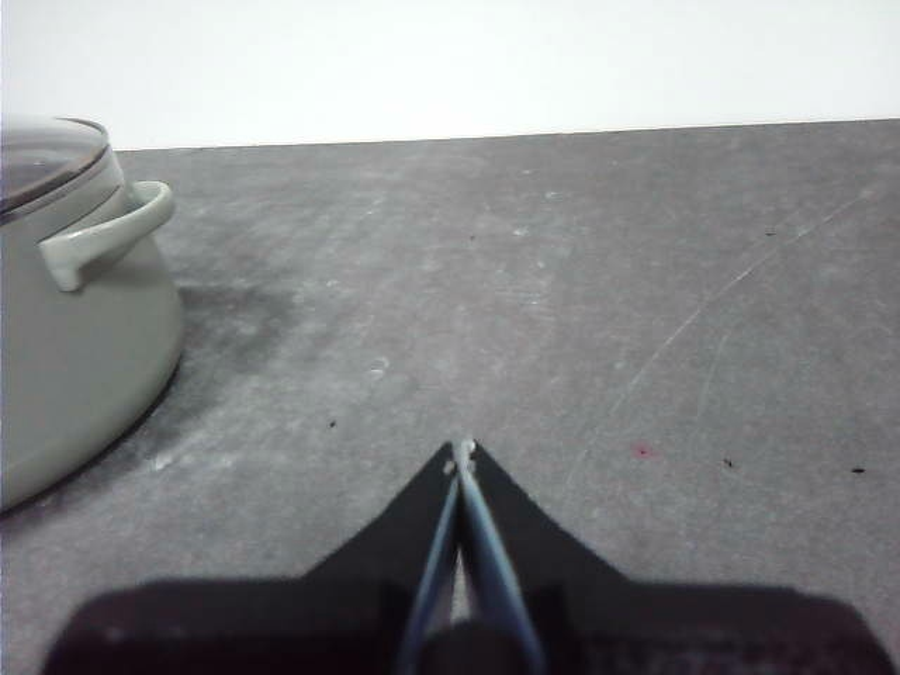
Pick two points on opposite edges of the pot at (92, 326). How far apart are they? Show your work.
True size ≈ 18.3 cm
Opposite edges: (91, 123), (91, 456)
Apparent size = 456 - 123 = 333 px
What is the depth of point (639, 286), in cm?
42.8
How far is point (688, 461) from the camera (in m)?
0.29
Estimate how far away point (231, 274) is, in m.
0.51
